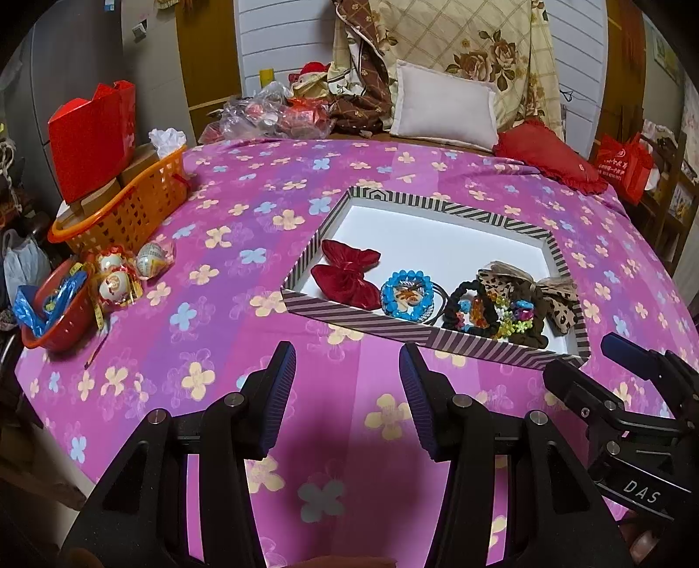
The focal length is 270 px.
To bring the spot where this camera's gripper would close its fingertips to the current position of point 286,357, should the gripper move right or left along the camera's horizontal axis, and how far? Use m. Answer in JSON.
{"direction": "left", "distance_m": 0.025}

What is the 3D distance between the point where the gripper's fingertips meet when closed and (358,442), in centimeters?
10.9

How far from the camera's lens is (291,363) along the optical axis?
11.5cm

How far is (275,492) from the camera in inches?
6.28

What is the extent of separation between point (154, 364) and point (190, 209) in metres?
0.333

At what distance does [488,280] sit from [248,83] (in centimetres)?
128.7

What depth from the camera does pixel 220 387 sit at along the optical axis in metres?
0.222

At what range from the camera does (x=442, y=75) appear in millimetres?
769

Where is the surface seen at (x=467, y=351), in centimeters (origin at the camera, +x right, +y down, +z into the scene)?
(11.4, 6.1, 22.9)

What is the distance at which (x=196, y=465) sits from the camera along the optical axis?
0.167 metres

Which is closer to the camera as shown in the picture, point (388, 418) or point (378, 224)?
point (388, 418)

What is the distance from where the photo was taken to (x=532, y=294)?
0.257m

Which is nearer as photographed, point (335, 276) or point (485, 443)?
point (485, 443)

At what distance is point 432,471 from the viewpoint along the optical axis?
168 mm

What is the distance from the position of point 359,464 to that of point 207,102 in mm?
1500

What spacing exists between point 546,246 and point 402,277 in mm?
256

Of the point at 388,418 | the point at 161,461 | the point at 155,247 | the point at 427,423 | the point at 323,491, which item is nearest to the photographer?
the point at 161,461

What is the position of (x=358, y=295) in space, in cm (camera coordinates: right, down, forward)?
(1.3, 1.0, 27.5)

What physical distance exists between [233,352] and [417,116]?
36.88 inches

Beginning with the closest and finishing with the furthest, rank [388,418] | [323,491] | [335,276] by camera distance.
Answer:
[323,491] < [388,418] < [335,276]

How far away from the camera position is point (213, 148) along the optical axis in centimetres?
66.0

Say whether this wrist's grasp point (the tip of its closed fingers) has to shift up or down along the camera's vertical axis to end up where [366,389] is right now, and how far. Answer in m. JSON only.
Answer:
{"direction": "down", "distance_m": 0.055}

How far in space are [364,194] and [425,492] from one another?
15.26 inches

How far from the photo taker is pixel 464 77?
775 mm

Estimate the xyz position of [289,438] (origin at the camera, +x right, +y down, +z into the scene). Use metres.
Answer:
(-0.046, 0.125, 0.192)

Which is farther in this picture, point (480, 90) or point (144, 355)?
point (480, 90)

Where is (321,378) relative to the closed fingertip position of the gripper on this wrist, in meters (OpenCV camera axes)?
(-0.022, 0.048, 0.100)
